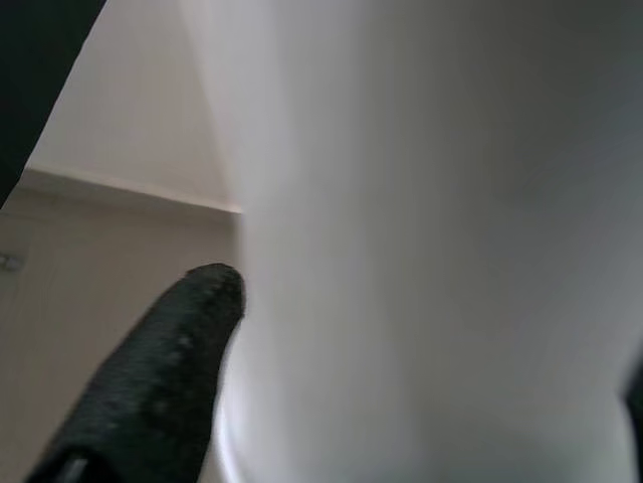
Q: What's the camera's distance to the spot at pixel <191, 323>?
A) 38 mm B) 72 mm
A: B
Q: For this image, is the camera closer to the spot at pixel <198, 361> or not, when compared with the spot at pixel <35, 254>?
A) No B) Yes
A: B
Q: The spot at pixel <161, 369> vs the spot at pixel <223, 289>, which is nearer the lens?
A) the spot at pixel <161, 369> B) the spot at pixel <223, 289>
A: A
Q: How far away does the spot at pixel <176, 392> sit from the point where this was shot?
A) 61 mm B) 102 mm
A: A
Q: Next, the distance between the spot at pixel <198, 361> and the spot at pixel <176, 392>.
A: 7 mm
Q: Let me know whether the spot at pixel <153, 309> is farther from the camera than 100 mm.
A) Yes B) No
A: B
